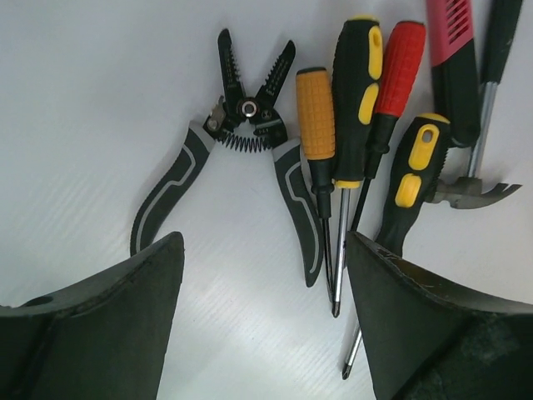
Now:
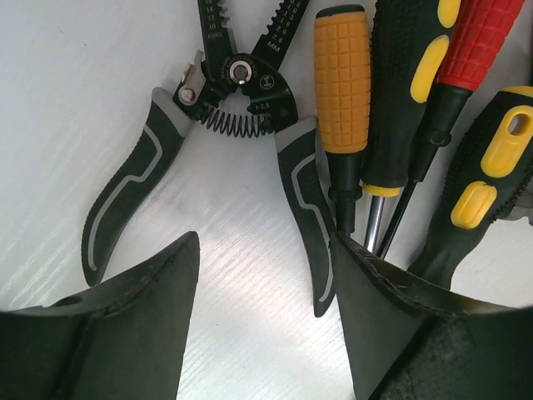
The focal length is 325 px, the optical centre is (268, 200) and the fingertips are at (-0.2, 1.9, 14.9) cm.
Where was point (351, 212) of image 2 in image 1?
[327, 202]
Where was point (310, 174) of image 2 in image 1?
[297, 176]
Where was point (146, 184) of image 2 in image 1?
[183, 187]
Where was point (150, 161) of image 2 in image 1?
[186, 170]
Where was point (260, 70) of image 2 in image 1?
[261, 107]
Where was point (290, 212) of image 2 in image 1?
[284, 206]
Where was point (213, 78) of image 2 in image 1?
[230, 113]
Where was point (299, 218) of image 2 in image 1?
[291, 208]
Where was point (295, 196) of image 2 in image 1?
[288, 191]
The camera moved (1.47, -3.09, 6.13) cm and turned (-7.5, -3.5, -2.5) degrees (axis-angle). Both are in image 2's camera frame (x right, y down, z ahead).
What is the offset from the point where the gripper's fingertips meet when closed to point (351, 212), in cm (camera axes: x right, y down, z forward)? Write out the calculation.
Match in image 1: (327, 202)
Lens distortion: small
Without the rotation = (327, 202) rotated by (7.5, 3.5, 2.5) degrees = (349, 162)
Parallax in y = 162 - 212 = -50 px
Pixels from centre = 162 - 200 = -38 px
Depth = (focal length × move down - pixels from centre × move ahead) / parallax = (325 × (-3.09) - (-38) × 6.13) / (-50) = (-1004.25 - (-232.94)) / (-50) = -771.31 / (-50) = 15.4 cm
Right of the camera = (x - centre x) × depth / focal length = (351 - 268) × 15.4 / 325 = 3.9 cm
Down from the camera = (y - centre y) × depth / focal length = (212 - 200) × 15.4 / 325 = 0.6 cm
From the fingertips = (right, down, depth) - fingertips = (3.9, 0.6, 15.4) - (-0.2, 1.9, 14.9) = (4.1, -1.3, 0.5) cm
Between the fingers? maybe
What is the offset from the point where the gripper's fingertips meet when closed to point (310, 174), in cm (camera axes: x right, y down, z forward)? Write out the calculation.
Match in image 1: (297, 176)
Lens distortion: small
Without the rotation = (297, 176) rotated by (7.5, 3.5, 2.5) degrees = (320, 134)
Parallax in y = 134 - 174 = -40 px
Pixels from centre = 134 - 200 = -66 px
Depth = (focal length × move down - pixels from centre × move ahead) / parallax = (325 × (-3.09) - (-66) × 6.13) / (-40) = (-1004.25 - (-404.58)) / (-40) = -599.67 / (-40) = 15.0 cm
Right of the camera = (x - centre x) × depth / focal length = (310 - 268) × 15.0 / 325 = 1.9 cm
Down from the camera = (y - centre y) × depth / focal length = (174 - 200) × 15.0 / 325 = -1.2 cm
From the fingertips = (right, down, depth) - fingertips = (1.9, -1.2, 15.0) - (-0.2, 1.9, 14.9) = (2.1, -3.1, 0.1) cm
Between the fingers? no
